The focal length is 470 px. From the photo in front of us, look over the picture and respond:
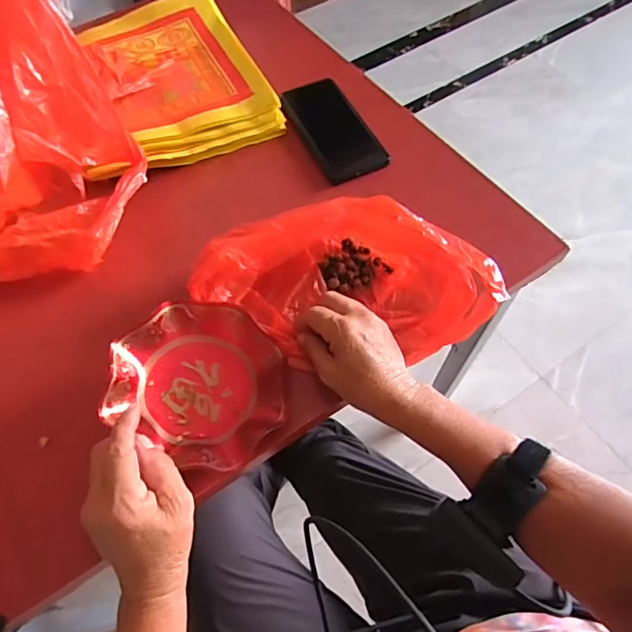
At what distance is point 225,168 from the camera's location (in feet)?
1.750

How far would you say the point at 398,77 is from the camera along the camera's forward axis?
1.445m

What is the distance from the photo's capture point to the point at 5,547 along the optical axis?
0.357 meters

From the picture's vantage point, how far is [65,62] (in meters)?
0.424

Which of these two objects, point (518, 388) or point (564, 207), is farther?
point (564, 207)

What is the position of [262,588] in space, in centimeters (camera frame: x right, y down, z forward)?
(-5.1, 26.0, 44.6)

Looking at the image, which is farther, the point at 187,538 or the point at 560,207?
the point at 560,207

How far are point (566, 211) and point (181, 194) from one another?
1.066 m

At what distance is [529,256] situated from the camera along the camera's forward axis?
48.0cm

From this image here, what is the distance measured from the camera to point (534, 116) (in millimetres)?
1341

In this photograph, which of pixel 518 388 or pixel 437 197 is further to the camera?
pixel 518 388

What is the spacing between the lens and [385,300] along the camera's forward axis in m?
0.441

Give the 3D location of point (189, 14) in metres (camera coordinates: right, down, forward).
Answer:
(-0.169, -0.402, 0.623)

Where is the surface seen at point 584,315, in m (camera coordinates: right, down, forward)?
(0.608, -0.002, 1.055)

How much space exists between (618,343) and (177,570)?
1.012 metres

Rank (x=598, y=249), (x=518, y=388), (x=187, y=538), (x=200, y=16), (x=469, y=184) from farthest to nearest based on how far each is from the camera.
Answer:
(x=598, y=249), (x=518, y=388), (x=200, y=16), (x=469, y=184), (x=187, y=538)

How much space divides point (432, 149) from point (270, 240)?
248 mm

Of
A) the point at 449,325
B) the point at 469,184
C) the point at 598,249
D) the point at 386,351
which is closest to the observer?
the point at 386,351

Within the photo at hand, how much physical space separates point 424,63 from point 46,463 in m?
1.524

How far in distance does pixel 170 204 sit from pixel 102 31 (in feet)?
0.976

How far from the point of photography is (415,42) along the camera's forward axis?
153.0 cm

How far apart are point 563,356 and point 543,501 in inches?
30.92

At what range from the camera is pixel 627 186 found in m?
1.192
